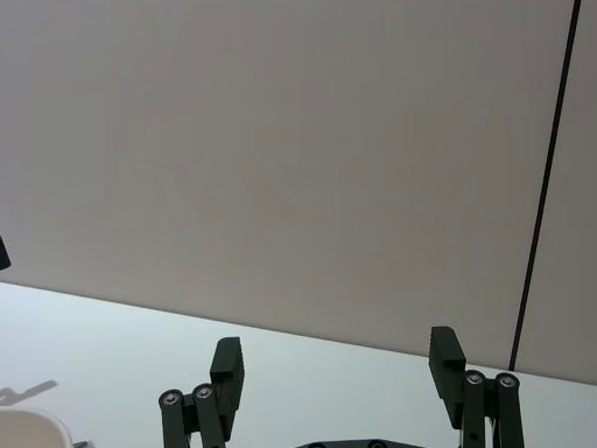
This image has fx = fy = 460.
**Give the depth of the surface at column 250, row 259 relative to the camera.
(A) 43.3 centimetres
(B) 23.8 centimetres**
(A) 43.3 centimetres

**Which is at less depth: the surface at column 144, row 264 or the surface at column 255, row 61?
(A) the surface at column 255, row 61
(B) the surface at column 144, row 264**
(A) the surface at column 255, row 61

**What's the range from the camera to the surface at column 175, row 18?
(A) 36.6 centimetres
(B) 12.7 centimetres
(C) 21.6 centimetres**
(A) 36.6 centimetres

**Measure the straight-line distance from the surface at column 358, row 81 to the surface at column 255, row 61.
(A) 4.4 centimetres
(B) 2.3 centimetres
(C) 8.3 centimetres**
(C) 8.3 centimetres

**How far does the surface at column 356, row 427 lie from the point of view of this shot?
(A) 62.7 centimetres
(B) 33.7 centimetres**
(B) 33.7 centimetres

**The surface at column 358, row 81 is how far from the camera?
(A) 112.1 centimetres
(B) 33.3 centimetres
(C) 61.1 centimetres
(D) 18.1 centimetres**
(B) 33.3 centimetres

